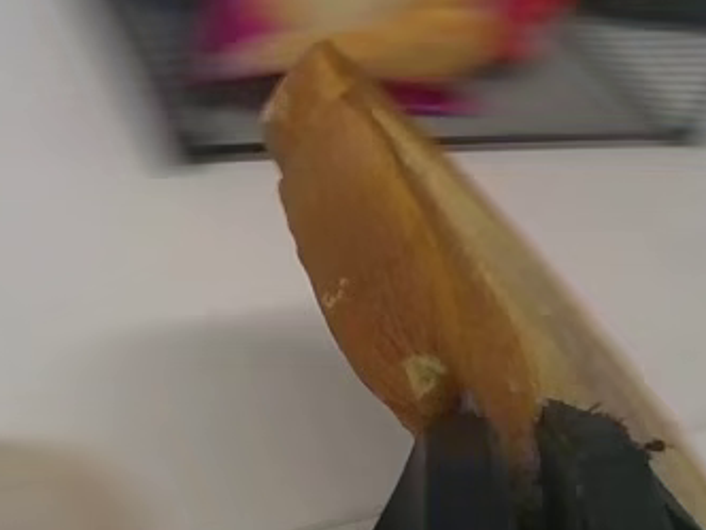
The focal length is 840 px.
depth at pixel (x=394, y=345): 10.7 centimeters.
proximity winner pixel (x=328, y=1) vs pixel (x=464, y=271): Pixel (x=464, y=271).
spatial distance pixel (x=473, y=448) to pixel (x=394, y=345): 3.1 centimeters.
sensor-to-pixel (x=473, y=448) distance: 7.7 centimeters.
